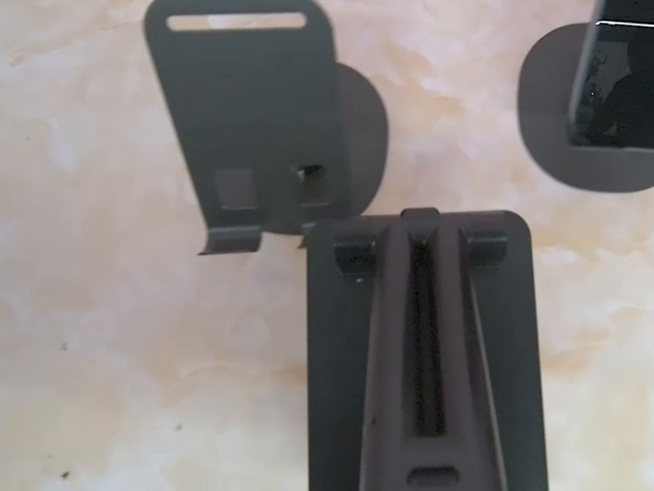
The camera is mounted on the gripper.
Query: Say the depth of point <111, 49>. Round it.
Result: 27cm.
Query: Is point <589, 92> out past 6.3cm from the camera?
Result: Yes.
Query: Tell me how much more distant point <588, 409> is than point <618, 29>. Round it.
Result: 4cm.
